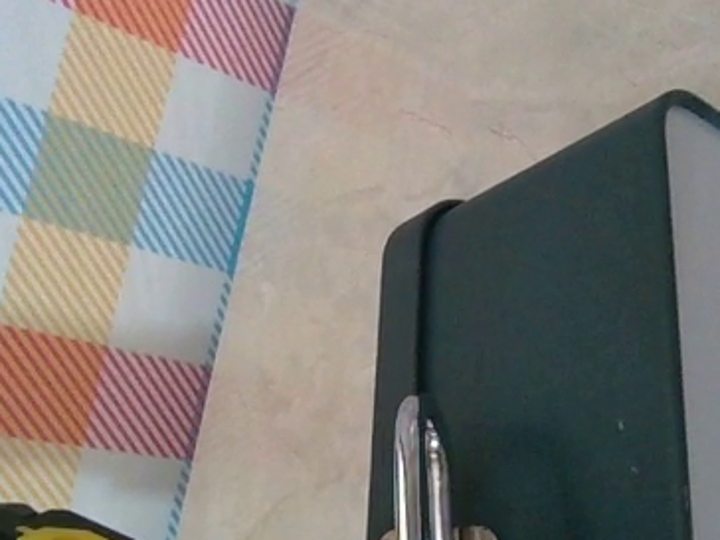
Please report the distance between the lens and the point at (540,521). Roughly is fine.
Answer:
It's 12 cm away.
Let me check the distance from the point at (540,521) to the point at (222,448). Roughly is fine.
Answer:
Somewhere around 50 cm.
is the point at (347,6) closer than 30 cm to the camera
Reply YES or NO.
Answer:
NO
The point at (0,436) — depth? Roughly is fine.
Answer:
I'd estimate 63 cm.
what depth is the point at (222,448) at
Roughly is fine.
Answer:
It's 59 cm away.
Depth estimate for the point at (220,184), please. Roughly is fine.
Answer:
72 cm.
